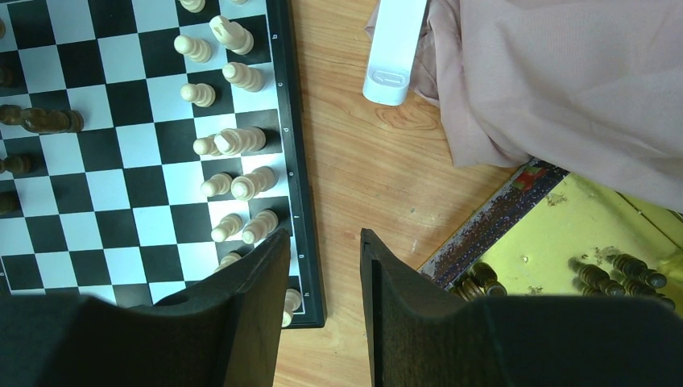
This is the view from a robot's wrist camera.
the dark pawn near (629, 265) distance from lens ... 25 centimeters
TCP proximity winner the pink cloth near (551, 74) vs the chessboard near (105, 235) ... the pink cloth
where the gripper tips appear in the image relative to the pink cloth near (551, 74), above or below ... below
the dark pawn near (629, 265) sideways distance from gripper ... right 22 centimeters
